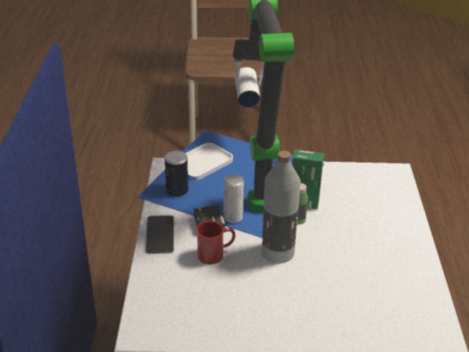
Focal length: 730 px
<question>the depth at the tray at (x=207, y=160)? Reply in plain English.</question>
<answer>The tray at (x=207, y=160) sits about 226cm away.</answer>
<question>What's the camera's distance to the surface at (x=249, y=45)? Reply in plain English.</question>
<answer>Close to 210cm.</answer>
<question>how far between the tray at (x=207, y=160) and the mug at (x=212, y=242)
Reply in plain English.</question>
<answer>Somewhere around 47cm.</answer>
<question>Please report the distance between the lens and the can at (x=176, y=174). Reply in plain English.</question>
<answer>Somewhere near 206cm.</answer>
